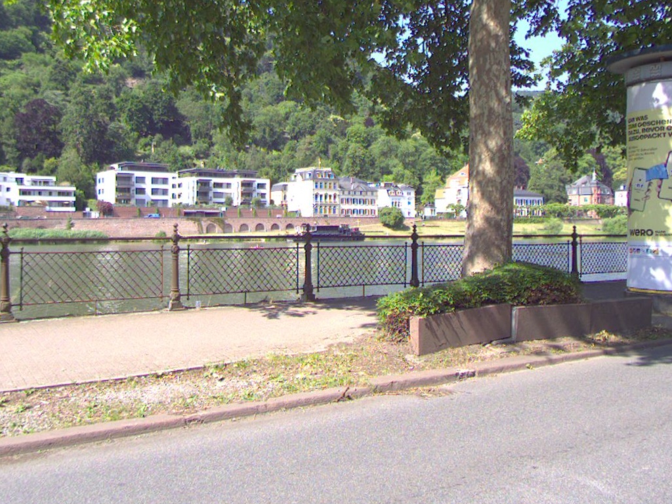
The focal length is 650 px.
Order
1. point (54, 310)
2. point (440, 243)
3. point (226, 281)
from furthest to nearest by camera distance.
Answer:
point (440, 243) → point (226, 281) → point (54, 310)

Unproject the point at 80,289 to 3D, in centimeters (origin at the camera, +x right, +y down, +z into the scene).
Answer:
(-373, 53, 914)

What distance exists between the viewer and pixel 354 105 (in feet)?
58.7

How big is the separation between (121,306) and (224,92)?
12.1 ft

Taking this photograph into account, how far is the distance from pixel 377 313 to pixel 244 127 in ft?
12.8

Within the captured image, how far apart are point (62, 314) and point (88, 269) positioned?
73cm

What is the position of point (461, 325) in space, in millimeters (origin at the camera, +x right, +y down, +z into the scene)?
(1423, 806, 7753)

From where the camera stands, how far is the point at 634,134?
38.2 ft

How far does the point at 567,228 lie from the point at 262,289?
27.2 feet

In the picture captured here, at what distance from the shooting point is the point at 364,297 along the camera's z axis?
11.3 meters

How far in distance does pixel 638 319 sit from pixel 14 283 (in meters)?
8.90

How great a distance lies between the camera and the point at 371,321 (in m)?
8.70

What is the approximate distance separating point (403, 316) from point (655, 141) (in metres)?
6.42

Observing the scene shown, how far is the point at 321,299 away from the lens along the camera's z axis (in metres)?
11.0

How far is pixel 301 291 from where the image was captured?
11.3m

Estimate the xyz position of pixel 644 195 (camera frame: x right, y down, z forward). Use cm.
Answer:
(517, -95, 1153)

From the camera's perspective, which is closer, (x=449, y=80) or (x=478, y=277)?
(x=478, y=277)

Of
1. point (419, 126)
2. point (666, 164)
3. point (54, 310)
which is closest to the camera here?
point (54, 310)

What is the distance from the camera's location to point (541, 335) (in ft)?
27.8

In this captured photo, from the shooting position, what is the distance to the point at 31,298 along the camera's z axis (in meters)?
8.68

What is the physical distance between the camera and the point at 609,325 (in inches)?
374

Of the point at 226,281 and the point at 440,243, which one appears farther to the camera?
the point at 440,243

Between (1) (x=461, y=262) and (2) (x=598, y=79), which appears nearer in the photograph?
(1) (x=461, y=262)
